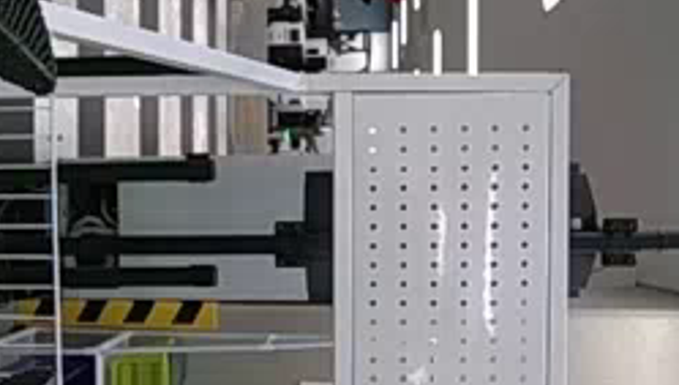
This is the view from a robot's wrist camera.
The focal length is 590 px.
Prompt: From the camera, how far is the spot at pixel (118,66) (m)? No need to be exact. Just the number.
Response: 1.6

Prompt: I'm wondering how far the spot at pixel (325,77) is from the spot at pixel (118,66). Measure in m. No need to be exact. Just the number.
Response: 1.3

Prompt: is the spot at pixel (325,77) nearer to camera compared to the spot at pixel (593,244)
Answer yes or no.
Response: yes

